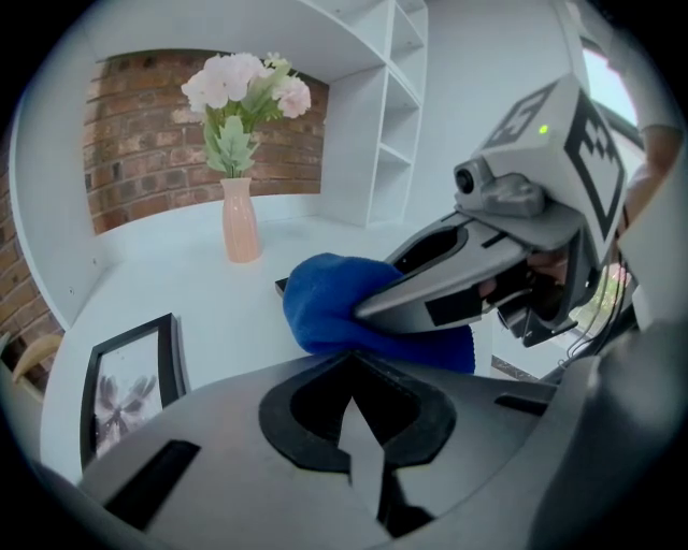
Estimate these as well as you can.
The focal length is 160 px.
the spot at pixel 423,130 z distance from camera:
54.9 centimetres
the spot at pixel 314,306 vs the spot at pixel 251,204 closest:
The spot at pixel 314,306
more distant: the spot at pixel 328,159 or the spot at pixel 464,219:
The spot at pixel 328,159
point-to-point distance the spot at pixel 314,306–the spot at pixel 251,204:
22.1 centimetres
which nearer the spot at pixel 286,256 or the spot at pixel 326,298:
The spot at pixel 326,298
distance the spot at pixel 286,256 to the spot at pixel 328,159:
42.5 centimetres
